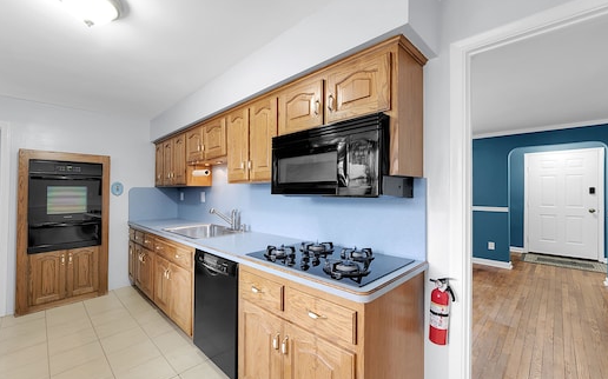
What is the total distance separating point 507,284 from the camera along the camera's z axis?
13.5 feet

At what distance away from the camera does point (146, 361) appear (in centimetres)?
216

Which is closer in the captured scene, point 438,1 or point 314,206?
point 438,1

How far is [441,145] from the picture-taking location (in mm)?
1628

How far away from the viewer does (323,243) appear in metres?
2.19

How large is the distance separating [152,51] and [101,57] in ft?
1.51

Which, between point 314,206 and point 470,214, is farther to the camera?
point 314,206

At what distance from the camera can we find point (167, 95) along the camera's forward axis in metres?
3.15

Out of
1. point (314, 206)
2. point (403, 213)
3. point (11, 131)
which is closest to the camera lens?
point (403, 213)

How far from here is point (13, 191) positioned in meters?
3.07

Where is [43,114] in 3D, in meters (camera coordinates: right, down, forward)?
(-3.09, -0.88, 3.30)

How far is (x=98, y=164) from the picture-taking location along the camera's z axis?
141 inches

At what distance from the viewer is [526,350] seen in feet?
7.86

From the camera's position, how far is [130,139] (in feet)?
12.9

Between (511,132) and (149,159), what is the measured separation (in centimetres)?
607

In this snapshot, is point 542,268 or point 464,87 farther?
point 542,268

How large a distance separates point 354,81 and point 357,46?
0.18m

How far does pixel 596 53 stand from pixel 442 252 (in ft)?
7.43

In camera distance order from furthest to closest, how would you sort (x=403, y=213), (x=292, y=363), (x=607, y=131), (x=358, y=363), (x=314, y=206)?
(x=607, y=131)
(x=314, y=206)
(x=403, y=213)
(x=292, y=363)
(x=358, y=363)

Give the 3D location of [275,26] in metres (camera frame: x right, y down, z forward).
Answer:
(-0.20, -1.09, 1.90)

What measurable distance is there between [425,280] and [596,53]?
95.0 inches

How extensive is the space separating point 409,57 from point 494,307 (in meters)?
3.15

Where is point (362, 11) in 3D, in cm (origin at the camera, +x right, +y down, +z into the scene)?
(31, -94, 152)
